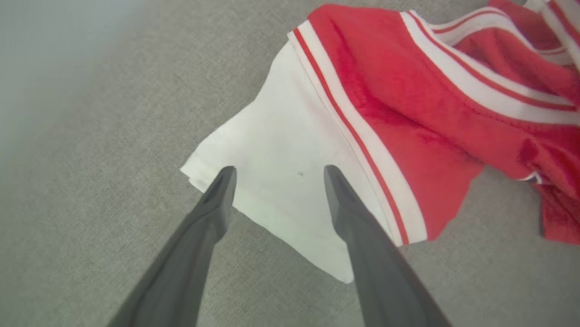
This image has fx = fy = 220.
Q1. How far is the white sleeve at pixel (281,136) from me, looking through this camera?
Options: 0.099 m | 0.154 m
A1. 0.154 m

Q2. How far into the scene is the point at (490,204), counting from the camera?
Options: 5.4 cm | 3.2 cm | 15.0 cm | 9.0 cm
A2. 15.0 cm

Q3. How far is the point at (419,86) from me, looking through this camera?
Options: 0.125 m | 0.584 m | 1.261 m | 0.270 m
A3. 0.125 m

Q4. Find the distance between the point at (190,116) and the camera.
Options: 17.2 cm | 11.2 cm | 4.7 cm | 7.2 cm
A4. 17.2 cm

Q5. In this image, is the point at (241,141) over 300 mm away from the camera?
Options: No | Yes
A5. No

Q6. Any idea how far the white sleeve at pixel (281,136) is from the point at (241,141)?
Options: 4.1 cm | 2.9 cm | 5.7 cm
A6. 2.9 cm

